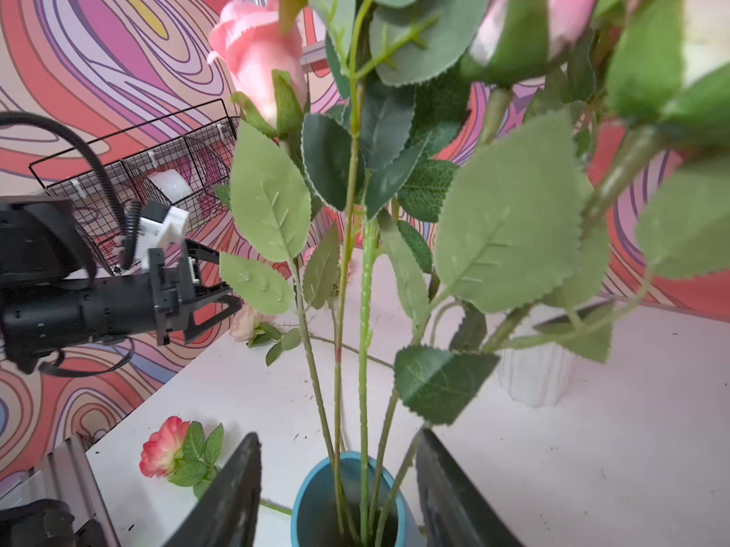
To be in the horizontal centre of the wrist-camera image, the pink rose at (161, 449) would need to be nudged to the right.
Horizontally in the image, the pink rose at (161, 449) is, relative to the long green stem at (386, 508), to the left.
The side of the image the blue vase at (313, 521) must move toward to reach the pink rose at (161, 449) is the left.
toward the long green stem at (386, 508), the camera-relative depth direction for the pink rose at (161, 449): closer
